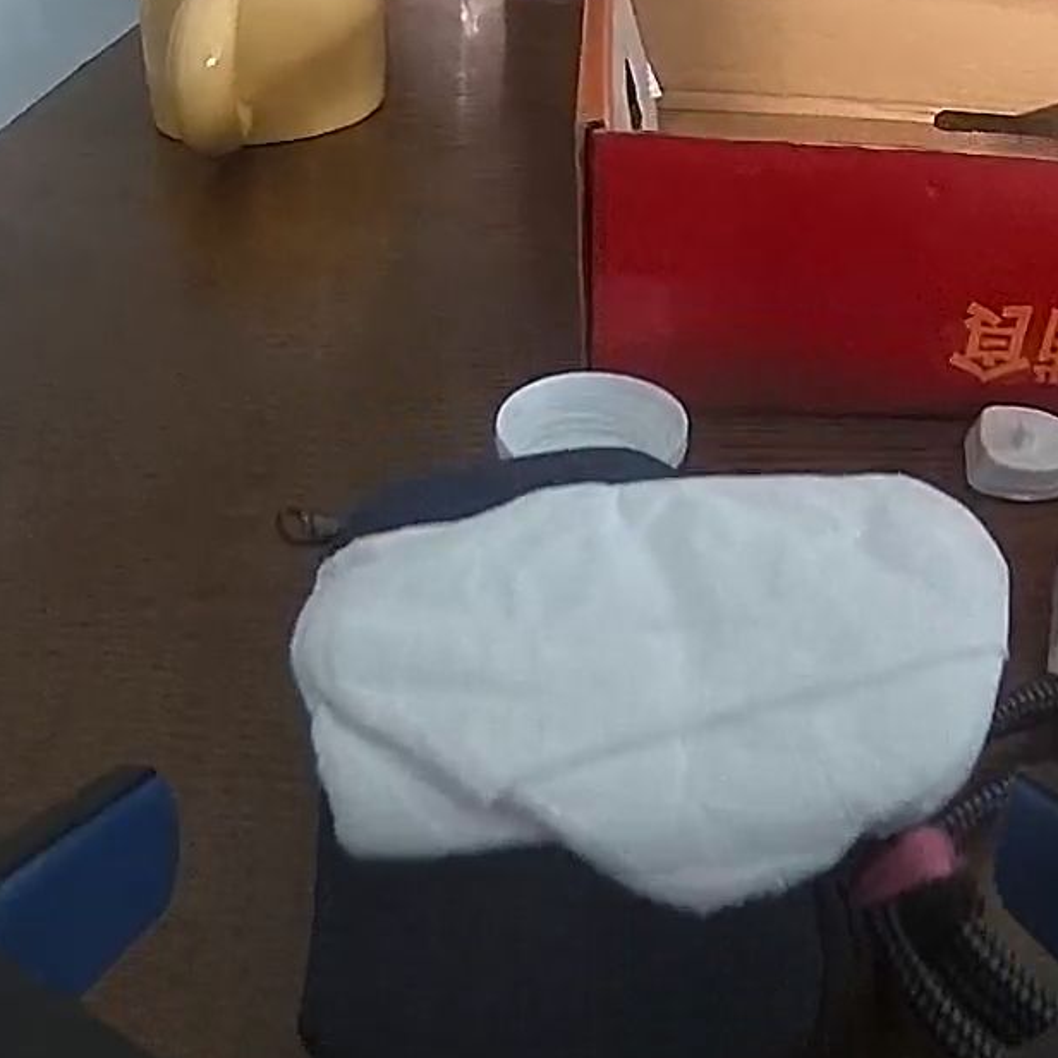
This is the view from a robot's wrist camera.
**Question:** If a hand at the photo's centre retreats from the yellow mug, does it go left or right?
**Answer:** right

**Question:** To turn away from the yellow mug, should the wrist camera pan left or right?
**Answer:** right

